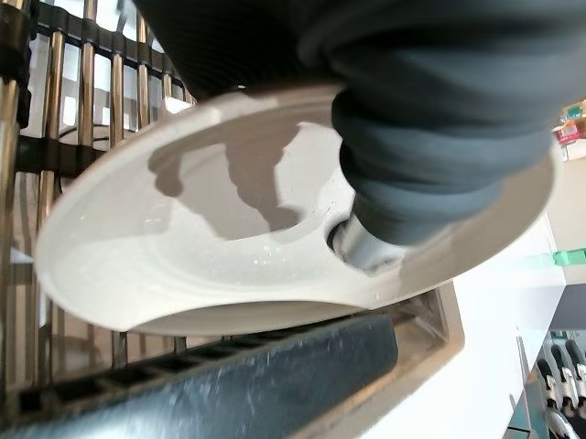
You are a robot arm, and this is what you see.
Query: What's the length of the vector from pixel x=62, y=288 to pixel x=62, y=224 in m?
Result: My estimate is 0.032 m.
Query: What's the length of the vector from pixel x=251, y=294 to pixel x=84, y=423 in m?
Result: My estimate is 0.152 m.
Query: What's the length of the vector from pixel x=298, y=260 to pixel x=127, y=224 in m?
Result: My estimate is 0.110 m.
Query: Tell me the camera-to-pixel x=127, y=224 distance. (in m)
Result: Pixel x=127, y=224 sits about 0.120 m away.
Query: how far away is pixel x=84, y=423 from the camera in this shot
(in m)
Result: The camera is 0.061 m from pixel x=84, y=423.
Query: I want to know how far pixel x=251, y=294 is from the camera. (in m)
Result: 0.213 m from the camera.
